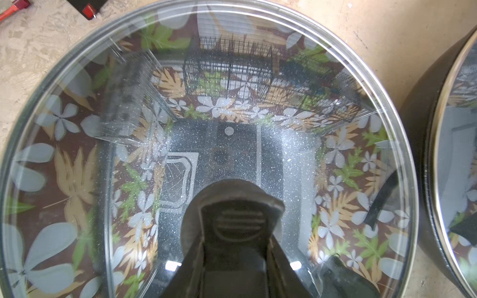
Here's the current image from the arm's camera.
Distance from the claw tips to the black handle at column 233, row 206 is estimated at 0.036 m.
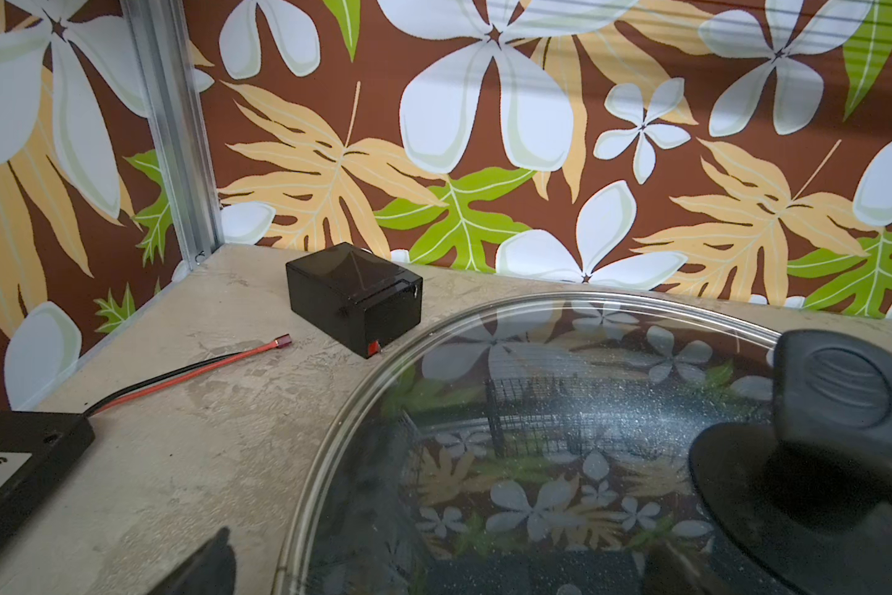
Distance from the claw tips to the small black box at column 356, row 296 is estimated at 0.249 m.
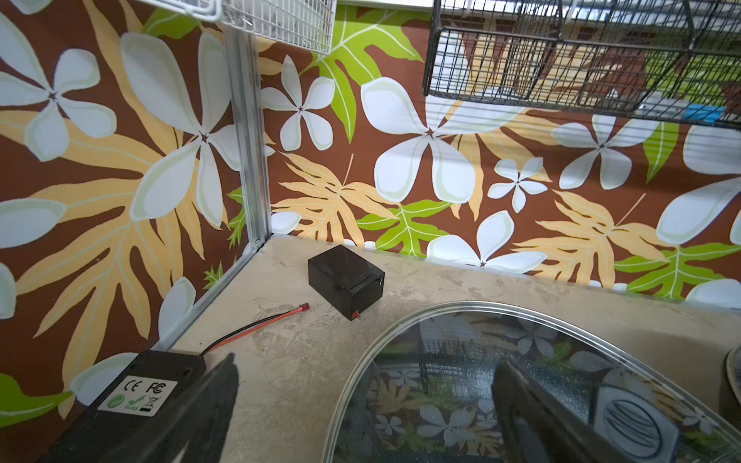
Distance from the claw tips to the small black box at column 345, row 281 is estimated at 0.271 m.
